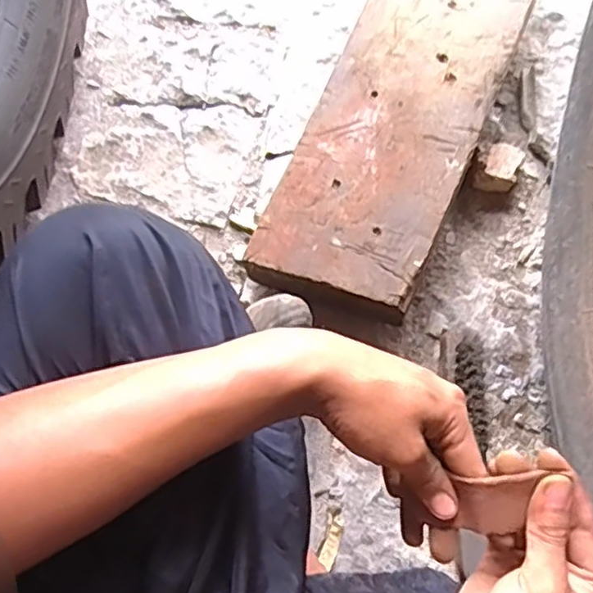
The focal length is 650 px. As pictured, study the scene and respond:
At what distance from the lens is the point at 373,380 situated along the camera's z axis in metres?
0.356

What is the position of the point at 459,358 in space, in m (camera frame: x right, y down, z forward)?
(0.148, 0.056, 0.586)

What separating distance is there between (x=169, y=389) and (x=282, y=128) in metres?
0.449

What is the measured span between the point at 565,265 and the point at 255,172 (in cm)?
32.9

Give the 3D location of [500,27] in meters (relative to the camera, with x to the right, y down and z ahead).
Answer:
(0.202, -0.267, 0.640)

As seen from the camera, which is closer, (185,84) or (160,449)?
(160,449)

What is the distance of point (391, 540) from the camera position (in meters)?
0.577

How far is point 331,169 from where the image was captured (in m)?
0.604

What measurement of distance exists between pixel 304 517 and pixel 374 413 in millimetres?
146

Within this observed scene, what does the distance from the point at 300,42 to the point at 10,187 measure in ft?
1.236

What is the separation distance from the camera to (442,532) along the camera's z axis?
1.326 ft

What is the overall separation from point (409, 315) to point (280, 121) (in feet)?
0.846

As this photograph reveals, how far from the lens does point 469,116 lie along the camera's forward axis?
606mm

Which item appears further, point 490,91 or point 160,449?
point 490,91

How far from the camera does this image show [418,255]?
0.563m

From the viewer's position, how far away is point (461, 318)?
0.641 m

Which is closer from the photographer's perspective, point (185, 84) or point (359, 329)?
point (359, 329)

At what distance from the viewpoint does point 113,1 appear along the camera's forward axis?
0.770m

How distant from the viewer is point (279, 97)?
72.6cm

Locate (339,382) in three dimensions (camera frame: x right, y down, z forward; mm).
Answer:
(23, 47, 352)

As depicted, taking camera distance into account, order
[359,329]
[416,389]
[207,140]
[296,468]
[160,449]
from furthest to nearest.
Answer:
[207,140] > [359,329] > [296,468] > [416,389] > [160,449]

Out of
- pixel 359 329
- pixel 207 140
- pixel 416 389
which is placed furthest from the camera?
pixel 207 140

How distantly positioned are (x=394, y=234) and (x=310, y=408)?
0.257 m
